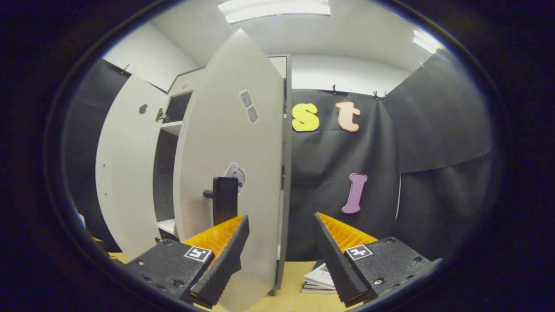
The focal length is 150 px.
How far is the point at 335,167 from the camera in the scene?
32.15 inches

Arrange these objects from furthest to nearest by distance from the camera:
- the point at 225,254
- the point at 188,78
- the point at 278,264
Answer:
the point at 188,78 → the point at 278,264 → the point at 225,254

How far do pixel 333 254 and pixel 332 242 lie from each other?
0.011 meters

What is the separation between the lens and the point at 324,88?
1.021m

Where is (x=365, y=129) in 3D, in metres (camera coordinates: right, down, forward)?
(0.591, -0.204, 0.825)

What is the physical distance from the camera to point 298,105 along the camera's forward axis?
958 millimetres

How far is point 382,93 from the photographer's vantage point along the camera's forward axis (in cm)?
84.5

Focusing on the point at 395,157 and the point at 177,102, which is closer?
the point at 177,102

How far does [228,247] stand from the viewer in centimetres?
8.0

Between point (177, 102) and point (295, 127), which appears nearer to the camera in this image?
point (177, 102)

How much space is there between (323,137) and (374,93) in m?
0.672

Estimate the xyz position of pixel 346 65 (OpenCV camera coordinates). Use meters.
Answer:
(0.826, -1.238, 1.244)

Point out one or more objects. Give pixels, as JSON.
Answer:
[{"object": "black handle", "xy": [224, 199]}]

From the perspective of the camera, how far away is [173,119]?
19.36 inches

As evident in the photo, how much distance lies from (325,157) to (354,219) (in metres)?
0.489

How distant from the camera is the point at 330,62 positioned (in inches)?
50.75

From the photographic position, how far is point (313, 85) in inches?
41.97

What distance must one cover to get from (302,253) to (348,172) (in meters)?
0.675
